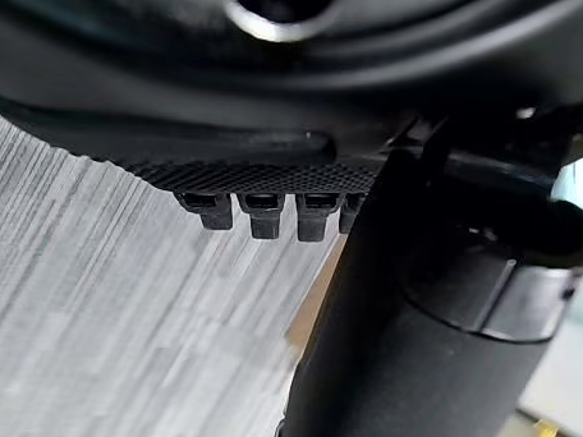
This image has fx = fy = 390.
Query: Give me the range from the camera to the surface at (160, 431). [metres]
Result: 0.860 m
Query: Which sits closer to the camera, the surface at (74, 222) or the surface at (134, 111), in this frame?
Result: The surface at (134, 111)
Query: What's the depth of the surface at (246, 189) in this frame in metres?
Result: 0.117 m
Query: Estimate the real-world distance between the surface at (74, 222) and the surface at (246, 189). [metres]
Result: 0.600 m
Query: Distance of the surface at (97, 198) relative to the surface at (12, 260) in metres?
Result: 0.149 m
